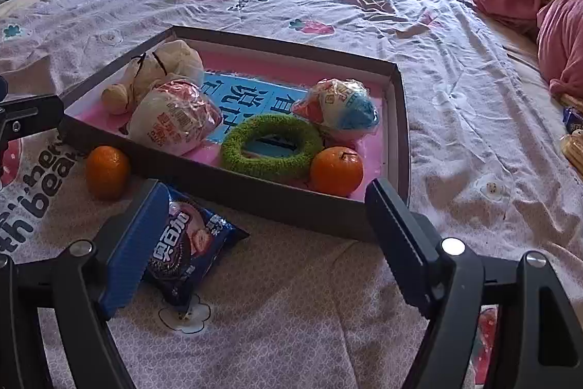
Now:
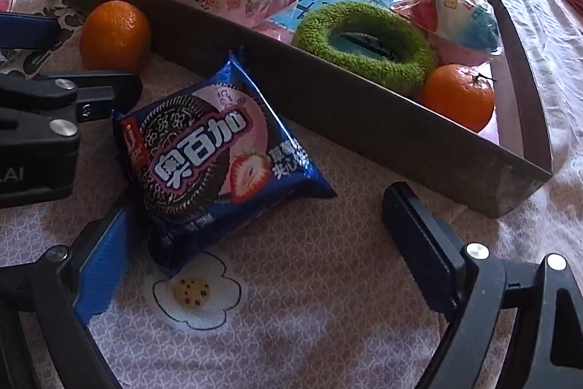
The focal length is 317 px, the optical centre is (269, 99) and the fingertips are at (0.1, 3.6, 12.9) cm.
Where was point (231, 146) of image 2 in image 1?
[186, 230]
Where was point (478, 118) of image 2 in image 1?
[348, 185]
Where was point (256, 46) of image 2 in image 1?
[192, 169]
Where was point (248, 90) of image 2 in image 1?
[185, 200]
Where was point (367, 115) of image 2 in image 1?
[265, 198]
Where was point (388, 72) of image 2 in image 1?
[280, 166]
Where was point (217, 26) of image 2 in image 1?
[169, 159]
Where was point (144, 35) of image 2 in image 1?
[126, 167]
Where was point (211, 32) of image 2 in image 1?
[166, 162]
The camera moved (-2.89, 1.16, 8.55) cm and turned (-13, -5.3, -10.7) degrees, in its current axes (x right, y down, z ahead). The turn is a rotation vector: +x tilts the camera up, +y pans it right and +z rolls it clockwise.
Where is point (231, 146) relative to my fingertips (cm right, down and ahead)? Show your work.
Same point in image 1: (186, 230)
Lens distortion: too large to triangulate
Depth by eye: about 10.1 cm
Right of the camera = (x - centre x) * depth / focal length = (231 - 269) * 10.1 / 317 = -1.2 cm
Down from the camera = (y - centre y) * depth / focal length = (146 - 99) * 10.1 / 317 = 1.5 cm
Offset = (right, down, depth) - fingertips = (-1.2, 1.5, 10.1) - (0.1, 3.6, 12.9) = (-1.3, -2.1, -2.8) cm
Would the fingertips close on that exact spot? no
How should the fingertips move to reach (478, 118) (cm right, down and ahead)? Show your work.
Same point in image 1: (348, 185)
Lens distortion: too large to triangulate
Depth by eye: about 11.9 cm
Right of the camera: about 9.4 cm
Down from the camera: about 0.9 cm
Offset = (right, down, depth) - fingertips = (9.4, 0.9, 11.9) - (0.1, 3.6, 12.9) = (9.3, -2.7, -1.0) cm
Would the fingertips close on that exact spot? no
